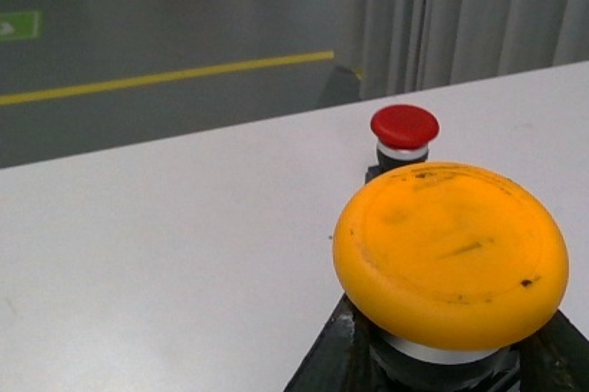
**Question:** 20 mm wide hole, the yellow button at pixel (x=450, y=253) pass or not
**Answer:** Nope.

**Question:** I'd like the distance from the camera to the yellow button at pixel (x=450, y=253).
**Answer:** 3.3 in.

